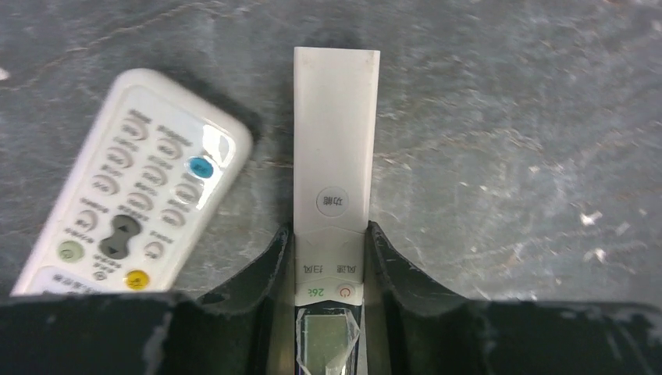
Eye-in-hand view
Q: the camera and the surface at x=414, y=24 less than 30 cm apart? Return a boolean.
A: True
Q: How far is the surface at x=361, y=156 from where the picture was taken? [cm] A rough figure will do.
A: About 12 cm
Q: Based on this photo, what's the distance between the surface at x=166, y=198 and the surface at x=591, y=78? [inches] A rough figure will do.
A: About 7 in
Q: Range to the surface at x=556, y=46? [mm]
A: About 144 mm
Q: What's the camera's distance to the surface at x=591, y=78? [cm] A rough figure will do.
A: About 15 cm
